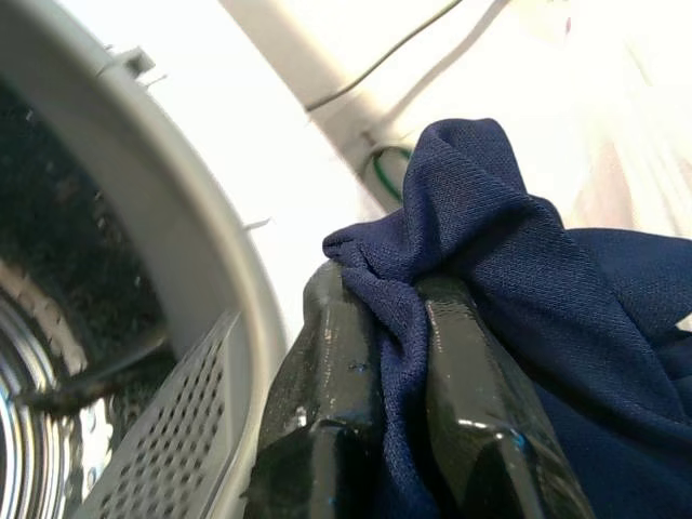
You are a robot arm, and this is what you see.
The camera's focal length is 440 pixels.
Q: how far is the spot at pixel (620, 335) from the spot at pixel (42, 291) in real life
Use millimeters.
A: ~647 mm
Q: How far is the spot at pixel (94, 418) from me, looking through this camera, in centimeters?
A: The depth is 55.7 cm.
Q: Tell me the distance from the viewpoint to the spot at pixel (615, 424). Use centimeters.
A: The spot at pixel (615, 424) sits about 8.5 cm away.
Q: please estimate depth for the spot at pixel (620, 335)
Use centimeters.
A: Somewhere near 8.2 cm.
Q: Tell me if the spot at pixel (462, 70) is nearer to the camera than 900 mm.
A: Yes.
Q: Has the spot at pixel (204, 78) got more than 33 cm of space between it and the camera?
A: No.
